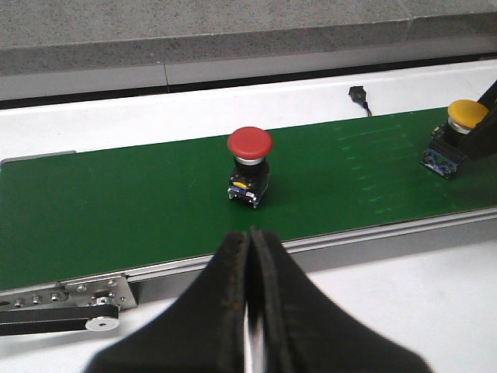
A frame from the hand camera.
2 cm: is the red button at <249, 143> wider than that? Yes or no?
Yes.
